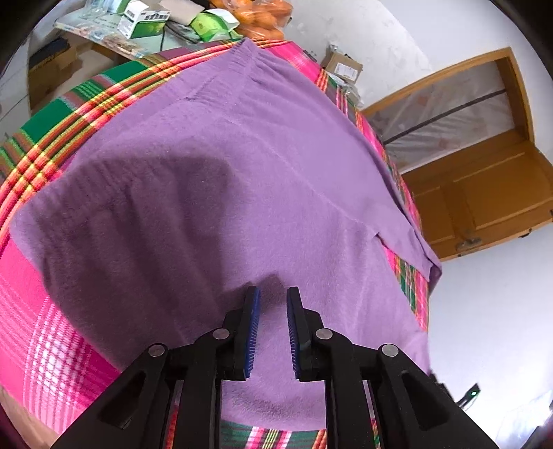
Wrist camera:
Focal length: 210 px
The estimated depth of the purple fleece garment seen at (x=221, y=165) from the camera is 4.6 inches.
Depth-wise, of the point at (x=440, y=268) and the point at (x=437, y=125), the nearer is the point at (x=440, y=268).
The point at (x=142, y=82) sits 4.2 inches from the camera.
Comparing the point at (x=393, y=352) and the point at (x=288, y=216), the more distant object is the point at (x=288, y=216).
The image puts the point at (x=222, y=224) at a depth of 4.5 inches.
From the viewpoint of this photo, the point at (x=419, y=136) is 54.7 inches away.
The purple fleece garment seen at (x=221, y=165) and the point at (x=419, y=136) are 78.6 inches apart.
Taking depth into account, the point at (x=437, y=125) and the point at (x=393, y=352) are 79.9 inches apart.
